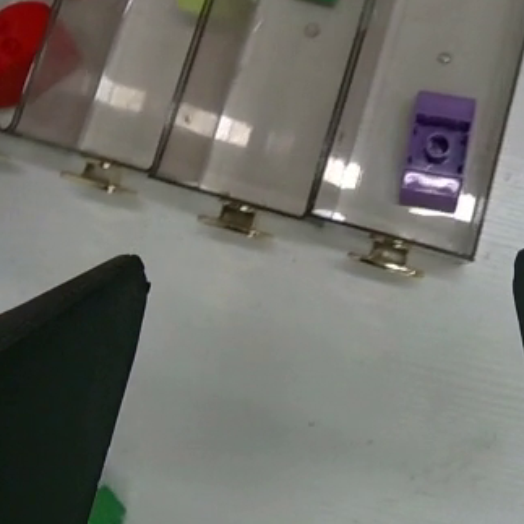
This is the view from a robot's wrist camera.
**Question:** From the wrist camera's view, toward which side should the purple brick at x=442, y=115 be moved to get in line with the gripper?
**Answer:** left

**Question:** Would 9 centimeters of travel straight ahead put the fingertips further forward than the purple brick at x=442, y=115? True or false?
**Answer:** false

